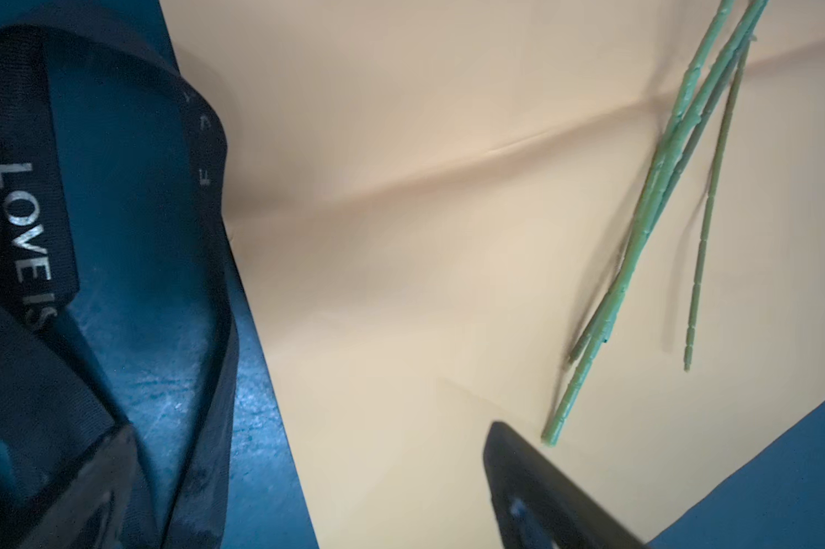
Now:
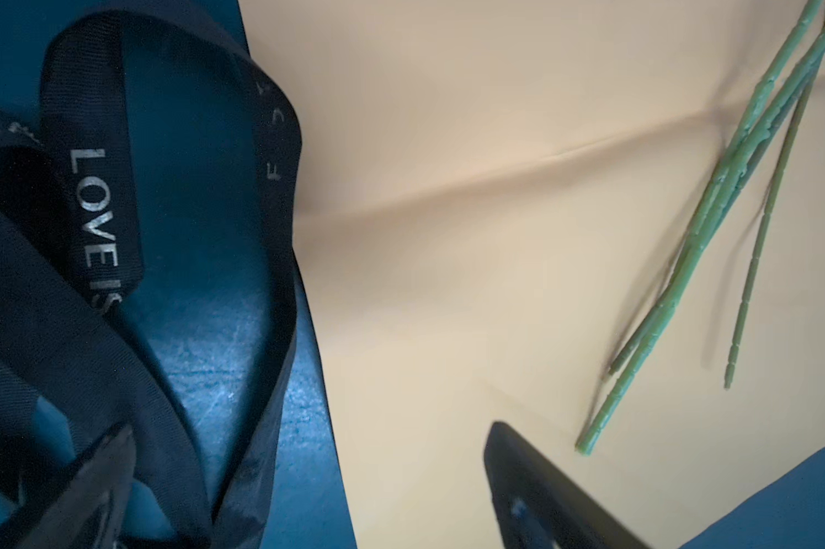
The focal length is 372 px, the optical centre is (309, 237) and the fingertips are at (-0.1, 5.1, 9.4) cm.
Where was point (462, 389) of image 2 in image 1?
[420, 387]
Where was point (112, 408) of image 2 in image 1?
[50, 426]
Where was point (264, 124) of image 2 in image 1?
[194, 131]
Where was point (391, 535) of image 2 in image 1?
[357, 540]
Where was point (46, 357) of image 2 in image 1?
out of view
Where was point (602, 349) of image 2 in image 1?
[559, 339]
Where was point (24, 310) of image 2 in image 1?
out of view
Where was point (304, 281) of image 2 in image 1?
[245, 286]
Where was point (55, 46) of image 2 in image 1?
out of view
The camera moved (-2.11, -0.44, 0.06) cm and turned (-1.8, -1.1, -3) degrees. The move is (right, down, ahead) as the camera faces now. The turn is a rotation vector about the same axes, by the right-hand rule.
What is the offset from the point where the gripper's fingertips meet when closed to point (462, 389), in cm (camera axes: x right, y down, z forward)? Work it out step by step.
Same point in image 1: (420, 387)
Lens distortion: small
With the camera's turn undone = (420, 387) rotated by (1.8, 1.1, 3) degrees = (419, 380)
Shift in x = 419 - 462 = -43 px
Pixels from centre = 419 - 309 = 110 px
Depth = (focal length * move right - pixels from centre * move ahead) / shift = (372 * (-2.11) - 110 * 0.06) / (-43) = (-784.92 - 6.6) / (-43) = -791.52 / (-43) = 18.4 cm
Right of the camera ≈ 7.6 cm
Down from the camera ≈ 7.1 cm
From the fingertips = (right, down, depth) - fingertips = (7.6, 7.1, 18.4) - (-0.1, 5.1, 9.4) = (7.7, 2.0, 9.0) cm
Between the fingers? no
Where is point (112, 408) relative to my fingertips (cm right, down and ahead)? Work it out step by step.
Same point in image 1: (50, 426)
Lens distortion: small
With the camera's turn undone = (50, 426) rotated by (1.8, 1.1, 3) degrees = (55, 396)
Shift in x = 55 - 112 = -57 px
Pixels from centre = 55 - 309 = -254 px
Depth = (focal length * move right - pixels from centre * move ahead) / shift = (372 * (-2.11) - (-254) * 0.06) / (-57) = (-784.92 - (-15.24)) / (-57) = -769.68 / (-57) = 13.5 cm
Right of the camera ≈ -7.2 cm
Down from the camera ≈ 5.8 cm
From the fingertips = (right, down, depth) - fingertips = (-7.2, 5.8, 13.5) - (-0.1, 5.1, 9.4) = (-7.1, 0.7, 4.1) cm
Between the fingers? no
